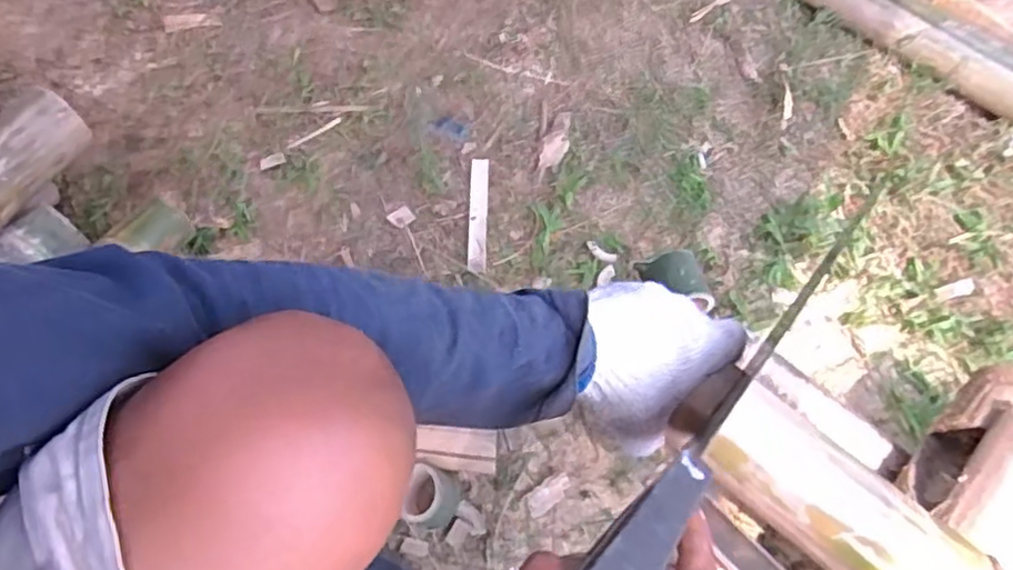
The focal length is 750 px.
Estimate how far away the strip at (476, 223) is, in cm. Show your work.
Opposite edges: (480, 158), (475, 274)
Actual span ≈ 13.7 cm
Span in the image = √((480 − 475)² + (274 − 158)²) = 116 px
Distance = focal length × actual span / span in the image = 750 × 13.7 / 116 = 88.6 cm
